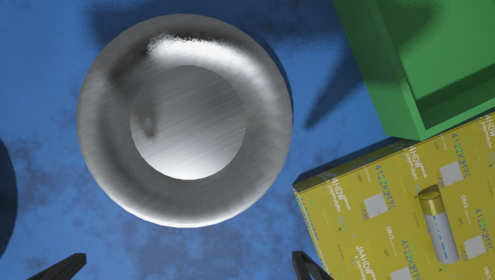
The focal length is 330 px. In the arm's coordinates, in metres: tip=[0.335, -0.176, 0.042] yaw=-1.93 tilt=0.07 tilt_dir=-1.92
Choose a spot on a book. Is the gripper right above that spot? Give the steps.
Book: pixel (387, 211)
Where the gripper would land: (201, 196)
Offset right in the picture: about 0.135 m
Offset up in the picture: about -0.011 m
Picture right, in the arm's axes = (cos(yaw), sin(yaw)) = (cos(-1.93), sin(-1.93)) = (-0.352, -0.936)
Picture up, in the arm's axes = (-sin(yaw), cos(yaw)) = (0.936, -0.352)
Move = offset right * picture right + offset up * picture up = 0.135 * (-0.352, -0.936) + (-0.011) * (0.936, -0.352) = (-0.058, -0.122) m
Target = tip + move = (0.335, -0.176) + (-0.058, -0.122) = (0.277, -0.298) m
Distance to move = sqrt((-0.058)^2 + (-0.122)^2) = 0.135 m
Lined up (within 0.02 m)? 0.135 >= 0.02, so no
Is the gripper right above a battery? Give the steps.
Battery: pixel (439, 227)
Where the gripper would land: (201, 196)
Offset right in the picture: about 0.165 m
Offset up in the picture: about -0.019 m
Picture right, in the arm's axes = (cos(yaw), sin(yaw)) = (cos(-1.93), sin(-1.93)) = (-0.352, -0.936)
Picture up, in the arm's axes = (-sin(yaw), cos(yaw)) = (0.936, -0.352)
Move = offset right * picture right + offset up * picture up = 0.165 * (-0.352, -0.936) + (-0.019) * (0.936, -0.352) = (-0.076, -0.148) m
Target = tip + move = (0.335, -0.176) + (-0.076, -0.148) = (0.259, -0.324) m
Distance to move = sqrt((-0.076)^2 + (-0.148)^2) = 0.166 m
Lined up (within 0.02 m)? 0.166 >= 0.02, so no
